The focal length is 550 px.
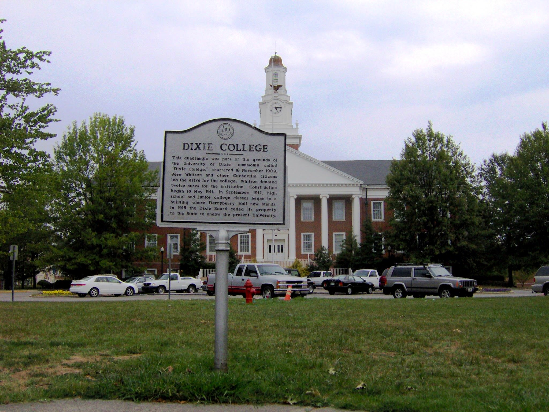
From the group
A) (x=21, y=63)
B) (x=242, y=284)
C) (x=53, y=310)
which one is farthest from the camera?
(x=242, y=284)

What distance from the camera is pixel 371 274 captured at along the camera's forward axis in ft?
135

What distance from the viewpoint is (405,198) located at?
158ft

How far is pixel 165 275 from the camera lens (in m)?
40.1

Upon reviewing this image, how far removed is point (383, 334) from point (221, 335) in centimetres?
394

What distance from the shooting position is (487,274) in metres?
58.1

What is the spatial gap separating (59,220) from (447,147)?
34979mm

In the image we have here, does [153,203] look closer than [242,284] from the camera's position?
No

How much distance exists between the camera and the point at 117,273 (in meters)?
51.3

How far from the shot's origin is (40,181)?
2220 cm

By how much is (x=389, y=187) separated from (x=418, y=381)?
4456 centimetres

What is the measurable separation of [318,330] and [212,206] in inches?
163

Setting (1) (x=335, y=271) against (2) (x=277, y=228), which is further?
(1) (x=335, y=271)

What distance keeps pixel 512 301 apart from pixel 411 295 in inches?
298

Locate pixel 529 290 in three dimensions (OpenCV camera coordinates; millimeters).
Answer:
(19294, 6425, 41406)

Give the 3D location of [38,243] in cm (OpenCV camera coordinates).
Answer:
(-2133, 340, 4941)

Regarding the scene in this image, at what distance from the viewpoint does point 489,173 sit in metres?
66.0

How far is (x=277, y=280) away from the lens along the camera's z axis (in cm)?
2416

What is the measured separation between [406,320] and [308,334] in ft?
9.61

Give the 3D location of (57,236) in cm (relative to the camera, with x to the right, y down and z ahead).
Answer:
(-1931, 276, 4866)

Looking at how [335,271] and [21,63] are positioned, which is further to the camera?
[335,271]

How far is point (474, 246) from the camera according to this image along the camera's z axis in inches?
1850

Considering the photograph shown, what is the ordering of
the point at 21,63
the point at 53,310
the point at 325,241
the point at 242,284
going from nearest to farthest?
the point at 53,310 < the point at 21,63 < the point at 242,284 < the point at 325,241
